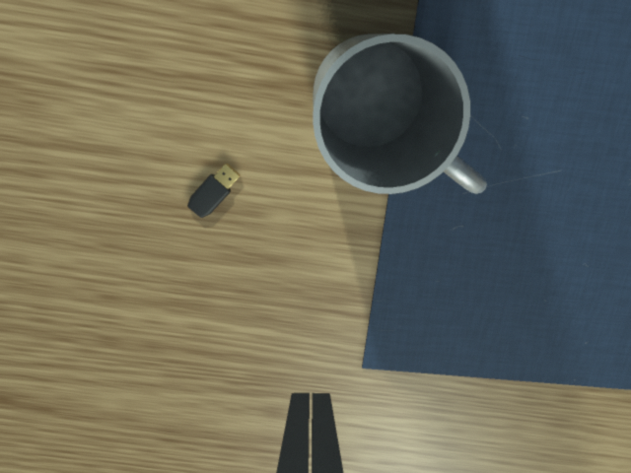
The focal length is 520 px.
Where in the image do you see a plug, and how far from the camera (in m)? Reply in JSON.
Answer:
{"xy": [213, 191], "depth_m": 0.339}

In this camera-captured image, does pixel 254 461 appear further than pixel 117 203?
Yes

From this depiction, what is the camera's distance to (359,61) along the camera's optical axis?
31.0 centimetres

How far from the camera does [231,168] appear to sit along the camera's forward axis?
33.6 cm

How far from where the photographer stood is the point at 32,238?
1.174 ft

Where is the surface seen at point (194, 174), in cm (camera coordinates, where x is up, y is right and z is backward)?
(4.0, -7.9, -34.2)

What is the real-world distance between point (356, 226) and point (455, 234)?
0.221 feet

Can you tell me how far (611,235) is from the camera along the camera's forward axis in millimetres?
356

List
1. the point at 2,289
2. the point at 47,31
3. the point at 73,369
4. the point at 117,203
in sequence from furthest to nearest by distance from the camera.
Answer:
the point at 73,369 > the point at 2,289 > the point at 117,203 > the point at 47,31

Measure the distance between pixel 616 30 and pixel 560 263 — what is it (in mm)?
151

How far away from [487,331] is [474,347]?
1.6 cm

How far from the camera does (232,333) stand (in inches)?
15.18

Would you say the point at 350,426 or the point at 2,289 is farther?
the point at 350,426

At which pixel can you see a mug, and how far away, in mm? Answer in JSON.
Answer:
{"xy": [392, 114], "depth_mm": 322}

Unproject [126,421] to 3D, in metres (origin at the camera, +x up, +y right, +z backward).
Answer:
(-0.147, -0.150, -0.414)

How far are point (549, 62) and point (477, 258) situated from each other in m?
0.132

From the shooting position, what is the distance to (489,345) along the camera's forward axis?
0.387 metres

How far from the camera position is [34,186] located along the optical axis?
1.130 feet

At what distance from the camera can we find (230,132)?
332mm
